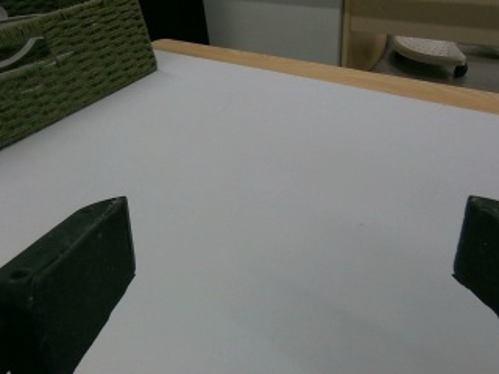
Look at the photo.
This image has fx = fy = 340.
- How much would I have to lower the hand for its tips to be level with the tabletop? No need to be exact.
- 13 cm
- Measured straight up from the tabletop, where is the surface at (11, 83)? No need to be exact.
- 6 cm
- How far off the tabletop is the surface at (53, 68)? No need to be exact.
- 6 cm
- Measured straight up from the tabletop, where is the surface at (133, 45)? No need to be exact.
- 5 cm
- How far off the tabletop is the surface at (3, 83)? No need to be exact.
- 7 cm
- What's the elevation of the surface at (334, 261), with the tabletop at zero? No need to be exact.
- 0 cm
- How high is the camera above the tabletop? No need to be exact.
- 21 cm
